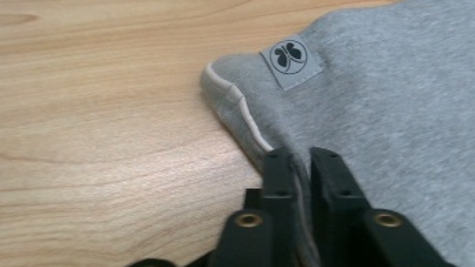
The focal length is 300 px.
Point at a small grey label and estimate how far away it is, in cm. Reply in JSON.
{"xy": [292, 57], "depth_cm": 11.5}
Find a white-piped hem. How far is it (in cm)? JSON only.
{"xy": [254, 131], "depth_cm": 9.7}
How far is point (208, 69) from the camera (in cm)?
10.8
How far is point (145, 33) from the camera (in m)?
0.13
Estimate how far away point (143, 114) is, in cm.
11.8
